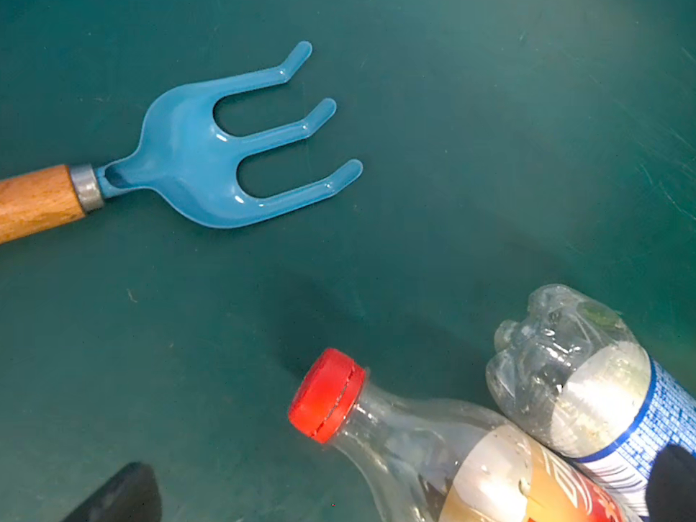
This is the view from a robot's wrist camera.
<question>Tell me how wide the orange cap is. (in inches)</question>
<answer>~0.8 in</answer>
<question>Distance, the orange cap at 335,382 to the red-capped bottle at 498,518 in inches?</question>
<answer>~2.7 in</answer>
